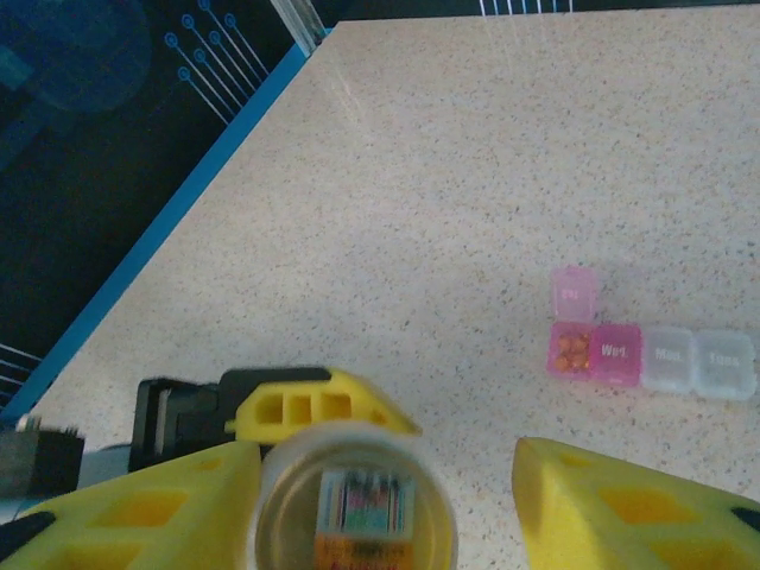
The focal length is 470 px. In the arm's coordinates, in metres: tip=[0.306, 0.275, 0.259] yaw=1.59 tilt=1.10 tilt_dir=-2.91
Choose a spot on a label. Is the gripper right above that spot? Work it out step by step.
Label: pixel (365, 511)
Where the gripper would land: (544, 555)
Gap right in the image ≈ -0.015 m
Gap up in the image ≈ -0.005 m, ignoring height (the point only appears above the landing spot because of the viewpoint)
Image right, in the arm's axes = (cos(yaw), sin(yaw)) = (cos(1.59), sin(1.59)) = (-0.019, 1.000)
Image up, in the arm's axes = (-sin(yaw), cos(yaw)) = (-1.000, -0.019)
Move = gap right · image right + gap up · image up = -0.015 · (-0.019, 1.000) + (-0.005) · (-1.000, -0.019) = (0.005, -0.015) m
Target = tip + move = (0.306, 0.275) + (0.005, -0.015) = (0.311, 0.260) m
Length of the move = √(0.005² + (-0.015)²) = 0.016 m
Lined up (within 0.02 m)? 0.016 < 0.02, so yes
